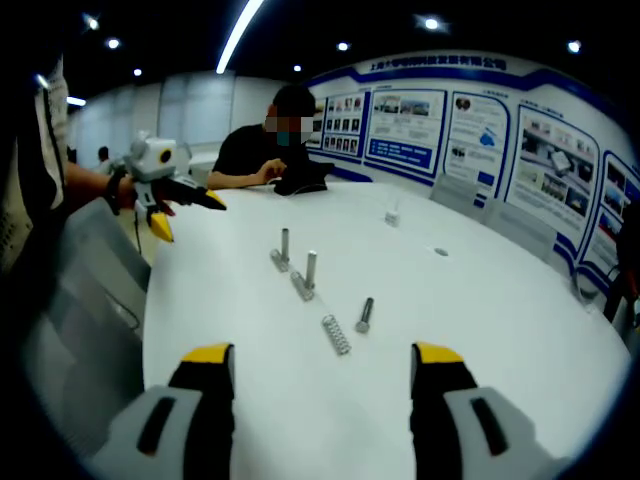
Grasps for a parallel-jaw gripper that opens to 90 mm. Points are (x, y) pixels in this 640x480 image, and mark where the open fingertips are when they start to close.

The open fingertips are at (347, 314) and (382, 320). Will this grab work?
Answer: Yes

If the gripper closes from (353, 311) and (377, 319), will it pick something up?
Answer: Yes

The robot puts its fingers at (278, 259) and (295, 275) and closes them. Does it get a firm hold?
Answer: No

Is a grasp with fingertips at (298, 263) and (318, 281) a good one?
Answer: Yes

